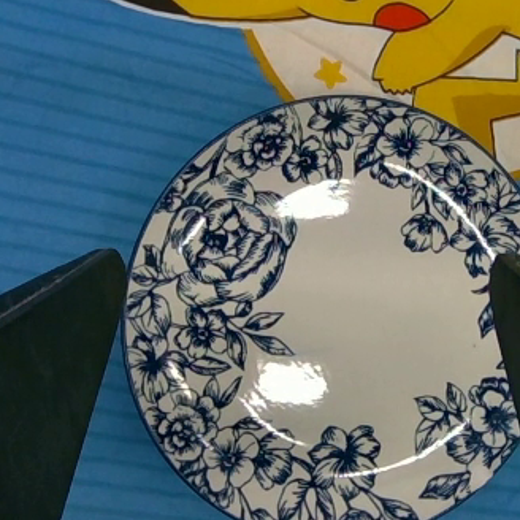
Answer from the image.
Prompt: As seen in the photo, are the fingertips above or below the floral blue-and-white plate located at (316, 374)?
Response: Above

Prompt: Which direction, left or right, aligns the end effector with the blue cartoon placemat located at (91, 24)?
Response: Left

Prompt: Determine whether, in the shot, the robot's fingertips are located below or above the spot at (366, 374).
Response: Above

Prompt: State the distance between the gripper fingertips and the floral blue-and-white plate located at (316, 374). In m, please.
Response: 0.175 m

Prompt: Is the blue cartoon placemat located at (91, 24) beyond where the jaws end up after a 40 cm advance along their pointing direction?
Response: No

